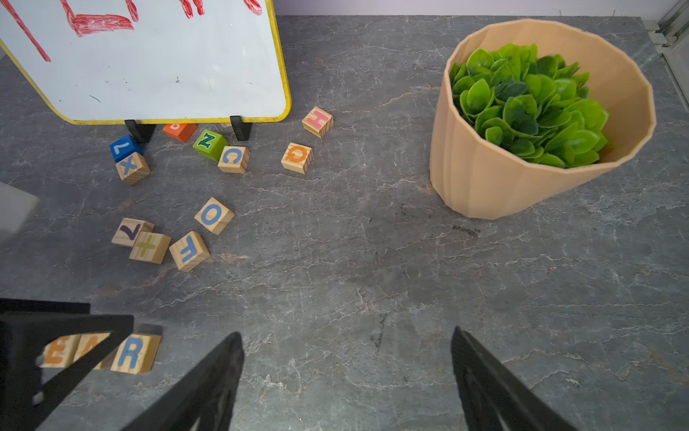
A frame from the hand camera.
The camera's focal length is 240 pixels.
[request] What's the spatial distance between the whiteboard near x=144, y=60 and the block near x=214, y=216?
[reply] 18.8 cm
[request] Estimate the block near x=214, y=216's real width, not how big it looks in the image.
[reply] 3.4 cm
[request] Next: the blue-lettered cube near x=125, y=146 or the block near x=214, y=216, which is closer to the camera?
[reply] The block
